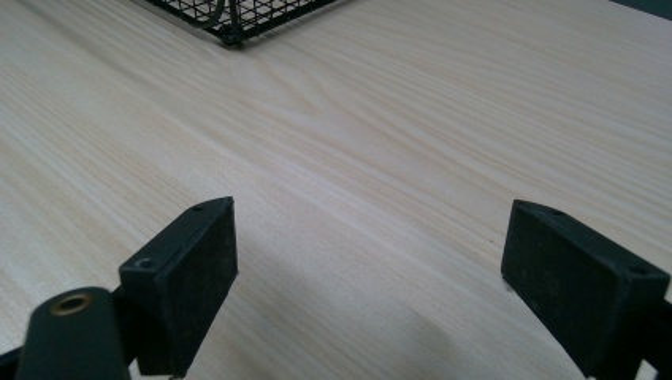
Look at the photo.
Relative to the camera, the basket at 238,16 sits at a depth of 7.9 in.
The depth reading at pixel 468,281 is 5.0 in.
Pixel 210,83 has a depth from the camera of 7.2 in.
